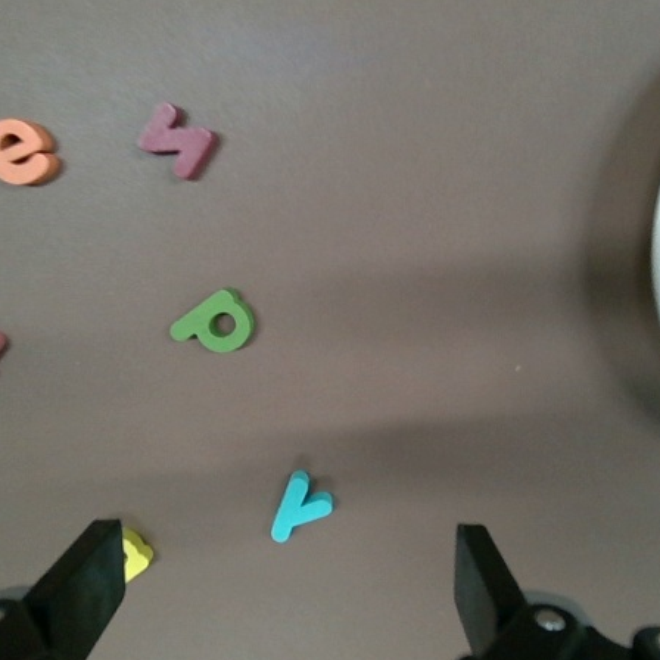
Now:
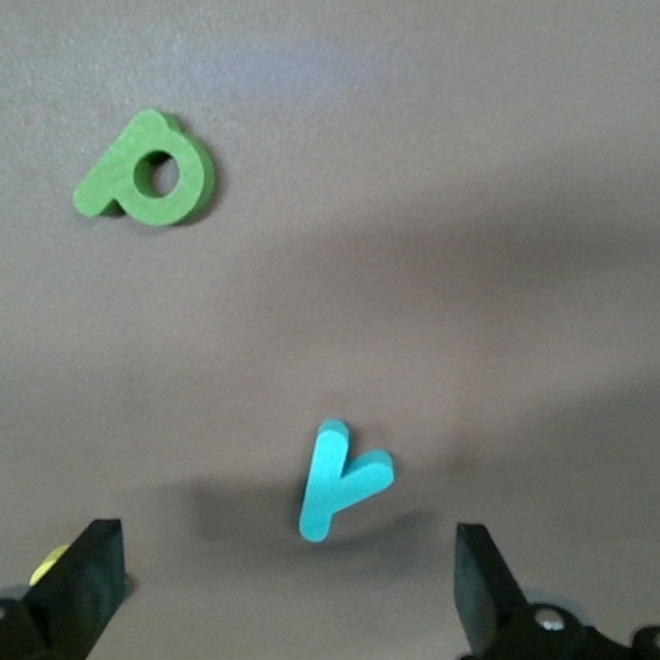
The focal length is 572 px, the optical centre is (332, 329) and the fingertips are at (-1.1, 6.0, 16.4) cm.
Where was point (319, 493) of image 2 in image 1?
[286, 513]
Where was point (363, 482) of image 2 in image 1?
[314, 510]
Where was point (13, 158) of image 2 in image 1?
[135, 303]
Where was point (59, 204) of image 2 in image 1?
[158, 327]
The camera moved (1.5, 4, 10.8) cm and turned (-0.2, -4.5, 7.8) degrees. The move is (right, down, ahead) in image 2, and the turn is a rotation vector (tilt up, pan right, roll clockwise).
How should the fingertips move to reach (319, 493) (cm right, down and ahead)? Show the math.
Same point in image 1: (286, 513)
Lens distortion: small
Without the rotation = (286, 513) rotated by (0.2, 4.5, -7.8) degrees = (356, 512)
Shift in x = 356 - 319 = 37 px
Pixels from centre = 356 - 332 = 24 px
Depth = (focal length * move right - pixels from centre * move ahead) / shift = (572 * 1.5 - 24 * 10.8) / 37 = (858 - 259.2) / 37 = 598.8 / 37 = 16.2 cm
Right of the camera = (x - centre x) * depth / focal length = (319 - 332) * 16.2 / 572 = -0.4 cm
Down from the camera = (y - centre y) * depth / focal length = (493 - 329) * 16.2 / 572 = 4.6 cm
From the fingertips = (right, down, depth) - fingertips = (-0.4, 4.6, 16.2) - (-1.1, 6.0, 16.4) = (0.7, -1.4, -0.2) cm
Between the fingers? maybe
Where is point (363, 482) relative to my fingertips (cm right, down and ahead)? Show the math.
Same point in image 1: (314, 510)
Lens distortion: small
Without the rotation = (314, 510) rotated by (0.2, 4.5, -7.8) degrees = (383, 506)
Shift in y = 506 - 482 = 24 px
Pixels from centre = 506 - 329 = 177 px
Depth = (focal length * move down - pixels from centre * move ahead) / shift = (572 * 4 - 177 * 10.8) / 24 = (2288 - 1911.6) / 24 = 376.4 / 24 = 15.7 cm
Right of the camera = (x - centre x) * depth / focal length = (363 - 332) * 15.7 / 572 = 0.9 cm
Down from the camera = (y - centre y) * depth / focal length = (482 - 329) * 15.7 / 572 = 4.2 cm
From the fingertips = (right, down, depth) - fingertips = (0.9, 4.2, 15.7) - (-1.1, 6.0, 16.4) = (2.0, -1.8, -0.7) cm
Between the fingers? maybe
